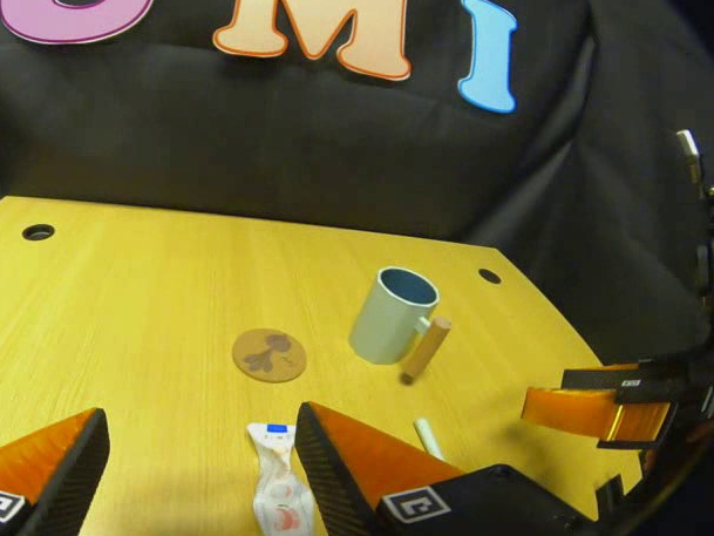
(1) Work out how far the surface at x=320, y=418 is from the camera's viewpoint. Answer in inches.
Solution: 6 inches.
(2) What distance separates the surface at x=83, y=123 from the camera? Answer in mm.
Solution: 418 millimetres.
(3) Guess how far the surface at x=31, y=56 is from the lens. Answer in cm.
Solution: 31 centimetres.
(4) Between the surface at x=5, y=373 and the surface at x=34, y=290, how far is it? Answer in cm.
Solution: 15 centimetres.
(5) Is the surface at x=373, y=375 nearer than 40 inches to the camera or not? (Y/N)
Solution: Y.
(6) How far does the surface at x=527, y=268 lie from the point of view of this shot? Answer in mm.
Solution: 871 millimetres.
